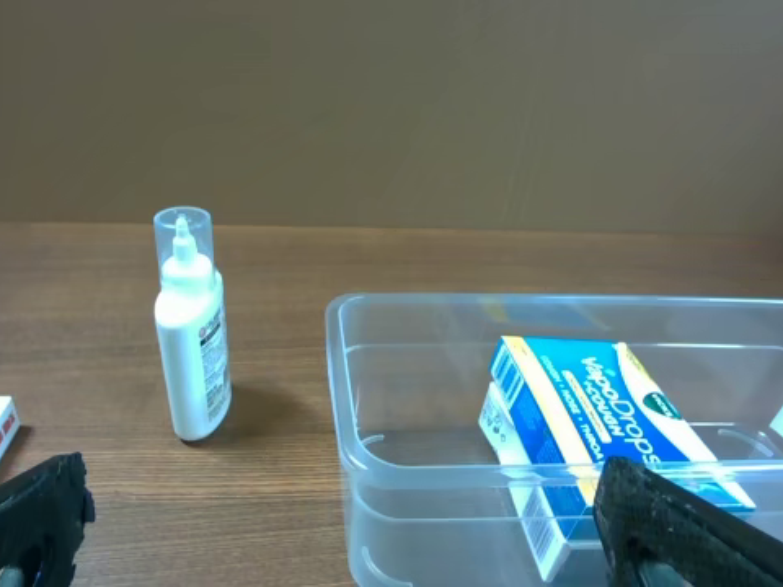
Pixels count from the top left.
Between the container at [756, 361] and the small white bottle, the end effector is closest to the small white bottle.
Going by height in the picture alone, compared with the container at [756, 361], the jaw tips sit lower.
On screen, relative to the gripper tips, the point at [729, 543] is lower.
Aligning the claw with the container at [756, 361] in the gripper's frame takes 26.2 cm to the right and 11.4 cm down.
